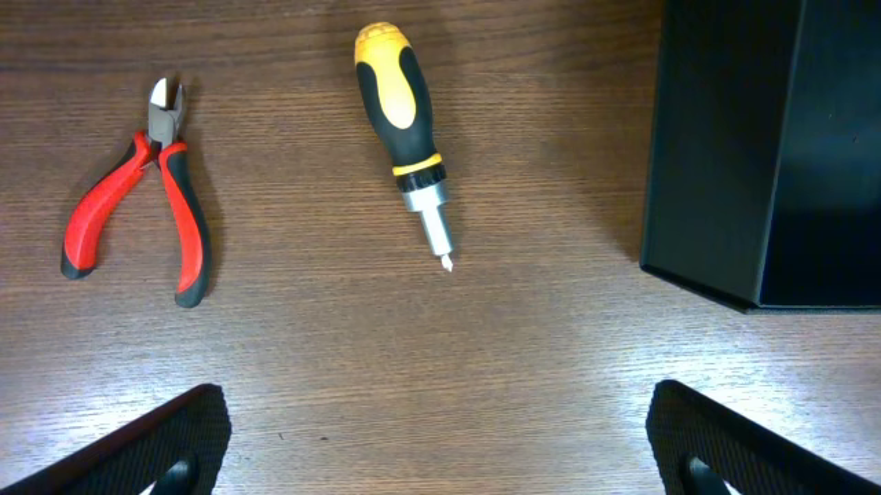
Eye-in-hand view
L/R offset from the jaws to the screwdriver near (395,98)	left: 0.02 metres
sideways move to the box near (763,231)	right: 0.11 metres
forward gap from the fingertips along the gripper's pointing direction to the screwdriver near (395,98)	0.13 metres
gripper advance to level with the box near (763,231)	0.07 metres
